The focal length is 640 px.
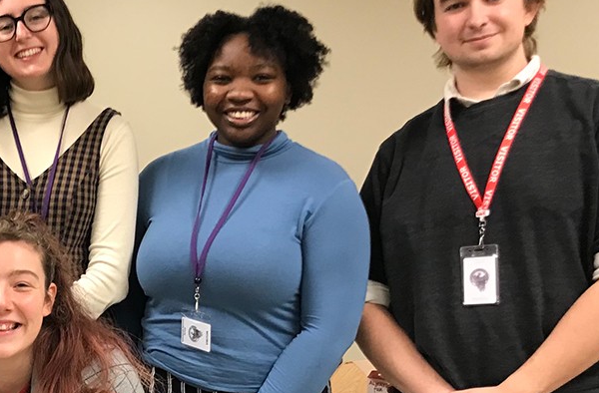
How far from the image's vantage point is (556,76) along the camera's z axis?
149 cm

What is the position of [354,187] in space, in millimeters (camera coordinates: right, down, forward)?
(135, -23, 1567)

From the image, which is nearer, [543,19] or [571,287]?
[571,287]

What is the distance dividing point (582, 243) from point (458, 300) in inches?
11.3

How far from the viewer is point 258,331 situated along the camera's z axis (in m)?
1.49

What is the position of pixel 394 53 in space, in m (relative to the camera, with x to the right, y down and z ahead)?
(0.49, -0.73, 3.27)

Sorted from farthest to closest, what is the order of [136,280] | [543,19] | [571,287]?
[543,19]
[136,280]
[571,287]

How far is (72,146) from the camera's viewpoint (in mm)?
1609

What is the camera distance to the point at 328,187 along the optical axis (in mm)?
1517

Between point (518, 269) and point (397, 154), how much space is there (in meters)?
0.42

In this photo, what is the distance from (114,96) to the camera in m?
3.50

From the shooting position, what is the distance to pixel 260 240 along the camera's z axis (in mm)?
1469

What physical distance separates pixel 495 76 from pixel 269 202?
611 millimetres

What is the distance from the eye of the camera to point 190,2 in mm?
3403

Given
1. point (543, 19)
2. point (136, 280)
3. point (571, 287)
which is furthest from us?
point (543, 19)

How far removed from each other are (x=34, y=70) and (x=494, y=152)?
1.13m

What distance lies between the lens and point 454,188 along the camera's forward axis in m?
1.46

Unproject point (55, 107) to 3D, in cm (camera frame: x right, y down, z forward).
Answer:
(-64, -23, 167)

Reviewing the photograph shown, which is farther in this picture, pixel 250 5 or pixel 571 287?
pixel 250 5

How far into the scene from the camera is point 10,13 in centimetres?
157

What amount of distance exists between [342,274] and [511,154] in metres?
0.46

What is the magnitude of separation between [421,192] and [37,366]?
0.96 metres
